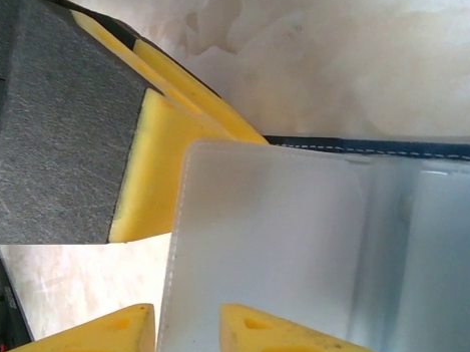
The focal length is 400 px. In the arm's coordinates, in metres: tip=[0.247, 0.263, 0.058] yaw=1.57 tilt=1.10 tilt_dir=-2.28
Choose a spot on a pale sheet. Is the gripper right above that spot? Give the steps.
Pale sheet: at (266, 230)
Spot straight below the gripper: (309, 304)
Gap right in the image ≈ 0.007 m (measured in the arm's xy plane; from this camera angle, the point appears left of the landing spot)
Gap up in the image ≈ 0.021 m
Image right, in the arm's axes = (cos(yaw), sin(yaw)) = (cos(1.57), sin(1.57)) = (0.001, 1.000)
Image up, in the arm's axes = (-sin(yaw), cos(yaw)) = (-1.000, 0.001)
Move = gap right × image right + gap up × image up = 0.007 × (0.001, 1.000) + 0.021 × (-1.000, 0.001) = (-0.021, 0.007) m
New position = tip + move = (0.247, 0.263) + (-0.021, 0.007) = (0.226, 0.270) m
Distance to move = √((-0.021)² + 0.007²) = 0.022 m
Lined up (within 0.02 m)? 0.022 ≥ 0.02, so no
